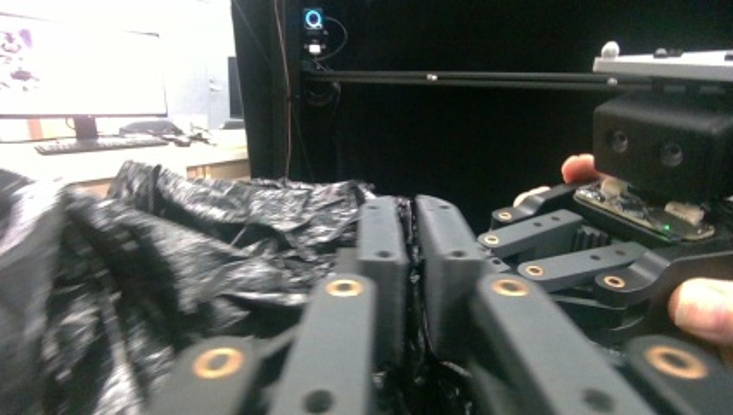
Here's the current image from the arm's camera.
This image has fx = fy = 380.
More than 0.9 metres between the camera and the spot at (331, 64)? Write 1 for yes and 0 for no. 1
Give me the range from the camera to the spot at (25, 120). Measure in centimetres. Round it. 142 centimetres.
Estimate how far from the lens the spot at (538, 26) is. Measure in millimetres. 1012 millimetres.
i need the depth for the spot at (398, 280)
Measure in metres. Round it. 0.08 metres.
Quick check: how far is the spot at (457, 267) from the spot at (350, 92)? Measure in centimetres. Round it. 143 centimetres.
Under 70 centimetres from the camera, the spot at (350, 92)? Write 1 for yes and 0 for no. 0
